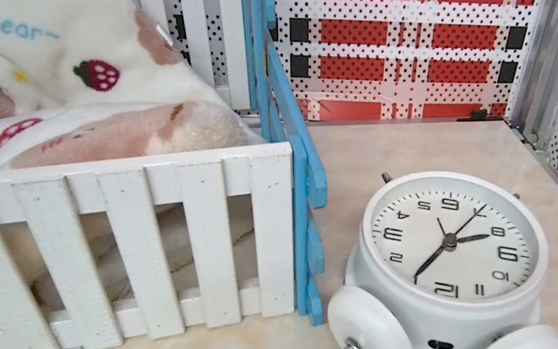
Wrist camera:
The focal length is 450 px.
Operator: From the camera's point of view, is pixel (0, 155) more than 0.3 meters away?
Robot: No.
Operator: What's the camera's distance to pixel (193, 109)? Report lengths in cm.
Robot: Depth: 22.9 centimeters.
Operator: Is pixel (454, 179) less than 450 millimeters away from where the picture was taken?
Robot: Yes.
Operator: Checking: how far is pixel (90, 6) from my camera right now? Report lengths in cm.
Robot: The camera is 37.8 centimeters from pixel (90, 6).
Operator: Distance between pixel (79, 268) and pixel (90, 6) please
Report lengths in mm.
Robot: It comes to 229 millimeters.
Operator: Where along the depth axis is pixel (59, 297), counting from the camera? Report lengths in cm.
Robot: It's 24.3 centimeters away.
